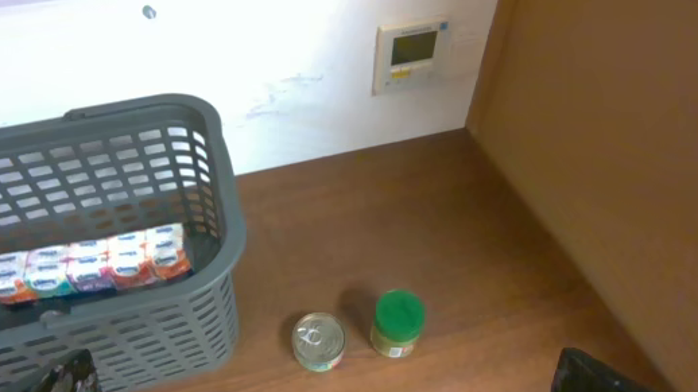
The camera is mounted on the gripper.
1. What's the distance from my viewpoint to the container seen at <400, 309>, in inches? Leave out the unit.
22.8
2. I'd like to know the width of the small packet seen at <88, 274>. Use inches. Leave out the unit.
2.1
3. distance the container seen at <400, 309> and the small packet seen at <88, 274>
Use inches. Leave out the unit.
16.9
